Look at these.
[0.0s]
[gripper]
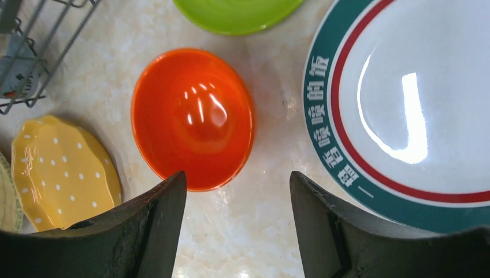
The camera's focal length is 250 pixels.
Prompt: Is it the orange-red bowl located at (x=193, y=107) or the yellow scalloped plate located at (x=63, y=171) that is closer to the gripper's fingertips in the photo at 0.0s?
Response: orange-red bowl

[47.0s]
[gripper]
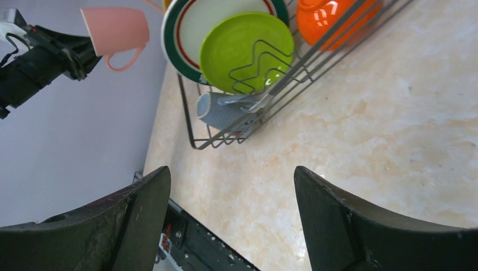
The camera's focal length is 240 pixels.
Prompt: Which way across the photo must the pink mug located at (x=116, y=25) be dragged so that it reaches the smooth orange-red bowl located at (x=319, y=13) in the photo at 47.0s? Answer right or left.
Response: right

